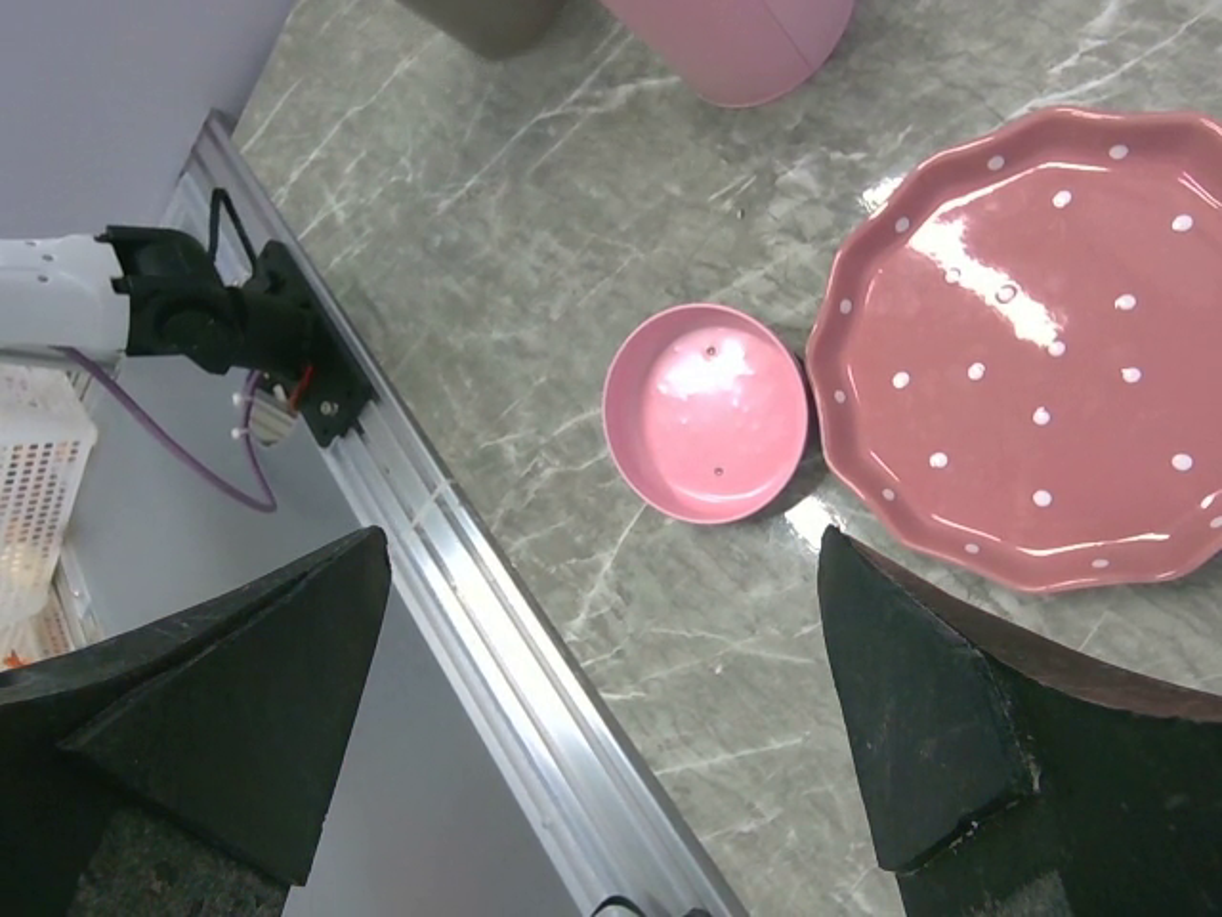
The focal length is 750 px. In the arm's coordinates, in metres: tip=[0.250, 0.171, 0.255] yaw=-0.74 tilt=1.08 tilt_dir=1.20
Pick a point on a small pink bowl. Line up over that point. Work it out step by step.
Small pink bowl: at (707, 415)
Going straight down, the gripper lands at: (901, 532)
Gap right in the picture: about -0.101 m
Gap up in the picture: about 0.062 m
Picture right, in the arm's axes = (cos(yaw), sin(yaw)) = (cos(-0.74), sin(-0.74)) = (0.738, -0.674)
Picture up, in the arm's axes = (-sin(yaw), cos(yaw)) = (0.674, 0.738)
Move = gap right * picture right + gap up * picture up = -0.101 * (0.738, -0.674) + 0.062 * (0.674, 0.738) = (-0.033, 0.114) m
Goal = tip + move = (0.250, 0.171) + (-0.033, 0.114) = (0.217, 0.285) m
Distance to move = sqrt((-0.033)^2 + 0.114^2) = 0.119 m
Lined up before the move (within 0.02 m)? 0.119 >= 0.02, so no
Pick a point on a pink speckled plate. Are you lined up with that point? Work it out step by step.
Pink speckled plate: at (1016, 344)
Going straight down, the gripper lands at: (901, 532)
Gap right in the picture: about 0.049 m
Gap up in the picture: about 0.080 m
Picture right, in the arm's axes = (cos(yaw), sin(yaw)) = (cos(-0.74), sin(-0.74)) = (0.738, -0.674)
Picture up, in the arm's axes = (-sin(yaw), cos(yaw)) = (0.674, 0.738)
Move = gap right * picture right + gap up * picture up = 0.049 * (0.738, -0.674) + 0.080 * (0.674, 0.738) = (0.090, 0.026) m
Goal = tip + move = (0.250, 0.171) + (0.090, 0.026) = (0.340, 0.197) m
Distance to move = sqrt(0.090^2 + 0.026^2) = 0.094 m
Lined up (within 0.02 m)? 0.094 >= 0.02, so no
